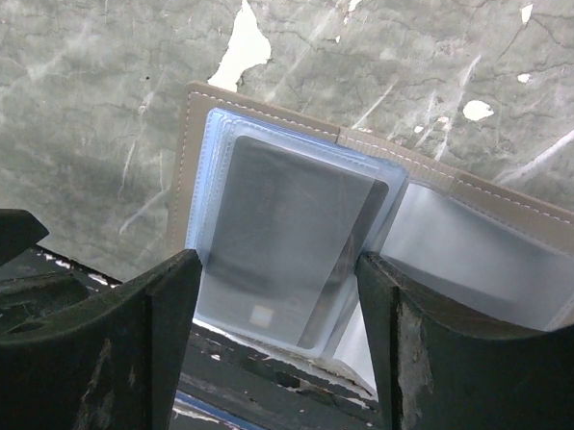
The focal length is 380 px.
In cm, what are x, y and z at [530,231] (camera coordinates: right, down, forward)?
(8.5, 0.6, 13.0)

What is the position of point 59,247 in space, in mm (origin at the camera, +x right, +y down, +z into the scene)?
(-120, 17, 201)

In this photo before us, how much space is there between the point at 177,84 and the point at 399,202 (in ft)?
0.306

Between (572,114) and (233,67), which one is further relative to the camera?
(233,67)

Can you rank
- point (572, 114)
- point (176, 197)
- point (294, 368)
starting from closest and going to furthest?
point (572, 114)
point (176, 197)
point (294, 368)

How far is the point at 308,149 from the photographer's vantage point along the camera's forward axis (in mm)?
124

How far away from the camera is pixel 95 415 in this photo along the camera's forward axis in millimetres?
73

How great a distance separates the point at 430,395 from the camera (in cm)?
7.2

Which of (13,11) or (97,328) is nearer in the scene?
(97,328)

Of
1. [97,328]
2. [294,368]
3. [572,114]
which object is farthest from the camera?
[294,368]

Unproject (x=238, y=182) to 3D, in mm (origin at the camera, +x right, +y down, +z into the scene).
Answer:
(-17, -11, 132)

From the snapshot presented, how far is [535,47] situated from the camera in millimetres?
109

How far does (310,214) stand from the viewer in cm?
13.3

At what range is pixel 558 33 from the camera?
10.6 cm

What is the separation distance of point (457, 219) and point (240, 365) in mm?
134

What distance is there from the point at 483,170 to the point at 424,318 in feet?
0.236

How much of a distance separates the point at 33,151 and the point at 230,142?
0.113 meters

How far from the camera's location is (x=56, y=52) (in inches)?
6.00

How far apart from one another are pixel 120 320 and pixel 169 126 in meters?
0.090

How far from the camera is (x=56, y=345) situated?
0.064m

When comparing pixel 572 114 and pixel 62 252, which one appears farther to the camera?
pixel 62 252

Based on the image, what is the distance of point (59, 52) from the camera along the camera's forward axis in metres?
0.152

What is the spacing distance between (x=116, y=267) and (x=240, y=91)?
0.116m
